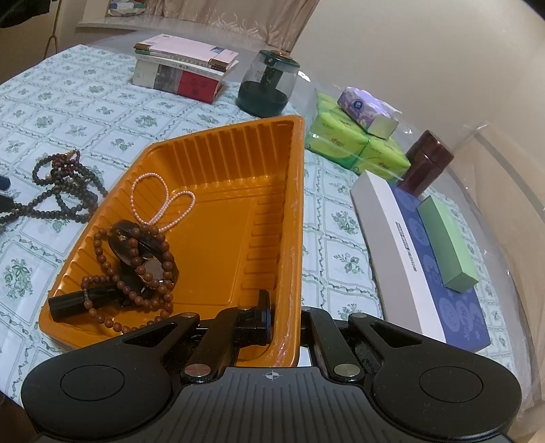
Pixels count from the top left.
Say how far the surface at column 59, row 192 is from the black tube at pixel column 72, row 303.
7.8 inches.
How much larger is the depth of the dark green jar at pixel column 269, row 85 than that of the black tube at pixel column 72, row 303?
14.9 inches.
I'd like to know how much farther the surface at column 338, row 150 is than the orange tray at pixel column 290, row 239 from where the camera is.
15.5 inches.
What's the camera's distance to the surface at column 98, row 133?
12.8 inches.
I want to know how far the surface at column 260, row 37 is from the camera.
61.5 inches.
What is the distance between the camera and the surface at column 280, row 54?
18.9 inches.
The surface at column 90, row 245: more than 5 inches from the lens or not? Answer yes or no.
Yes.
